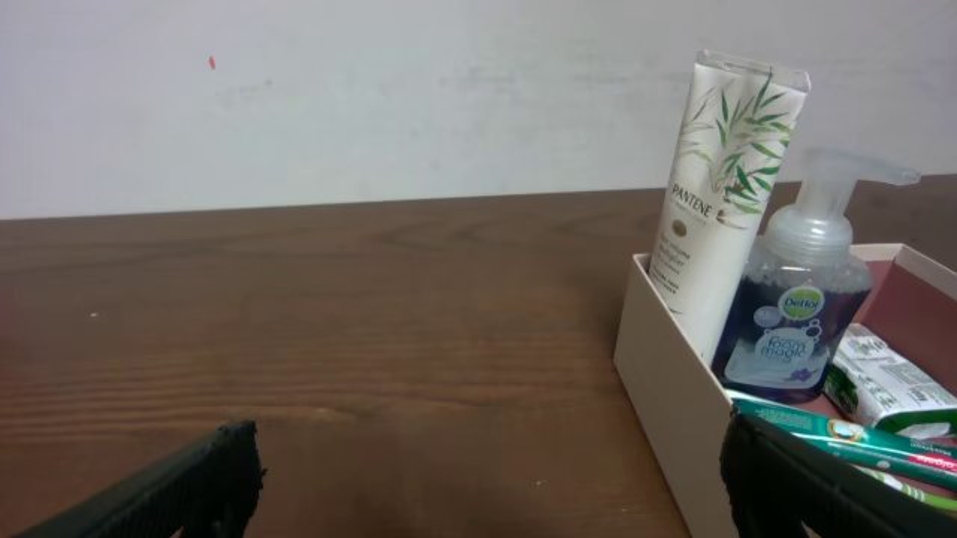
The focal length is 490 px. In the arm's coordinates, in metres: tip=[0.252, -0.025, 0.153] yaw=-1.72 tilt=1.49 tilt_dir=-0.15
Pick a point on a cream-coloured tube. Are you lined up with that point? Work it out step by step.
Cream-coloured tube: at (745, 96)
Spot straight below the gripper: below the picture
Error right in the picture ≈ 0.121 m
Error up in the picture ≈ 0.165 m
Picture right, in the arm's axes = (cos(yaw), sin(yaw)) = (cos(-1.72), sin(-1.72)) = (-0.149, -0.989)
Picture up, in the arm's axes = (-sin(yaw), cos(yaw)) = (0.989, -0.149)
Move = error right · picture right + error up · picture up = 0.121 · (-0.149, -0.989) + 0.165 · (0.989, -0.149) = (0.145, -0.144) m
Target = tip + move = (0.252, -0.025) + (0.145, -0.144) = (0.397, -0.169) m
Length of the move = √(0.145² + (-0.144)²) = 0.204 m
Lined up (within 0.02 m)? 0.204 ≥ 0.02, so no
